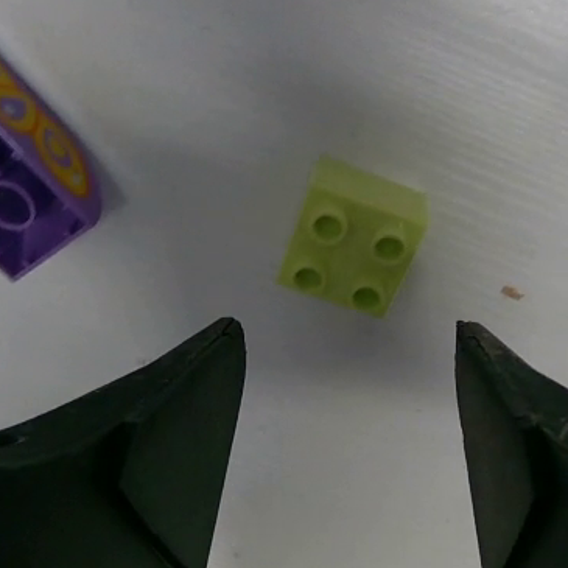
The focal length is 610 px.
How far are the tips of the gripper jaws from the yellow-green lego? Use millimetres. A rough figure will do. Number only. 28
